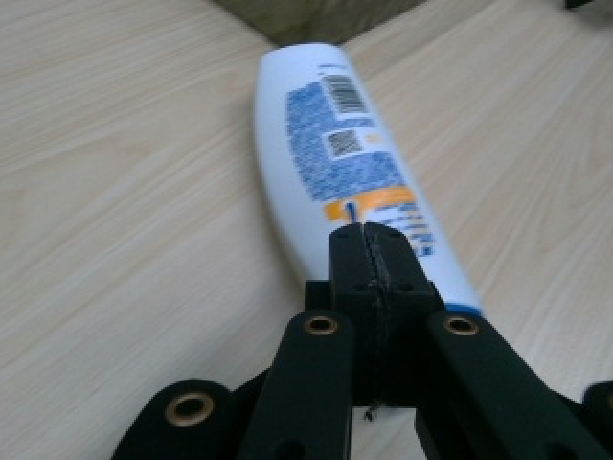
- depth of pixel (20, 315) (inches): 5.9
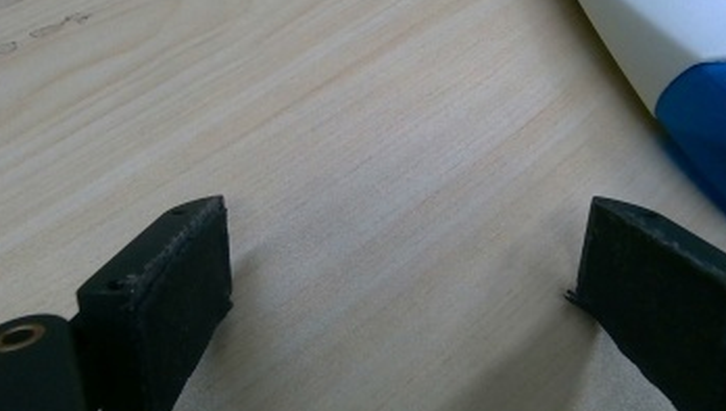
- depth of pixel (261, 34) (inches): 5.6
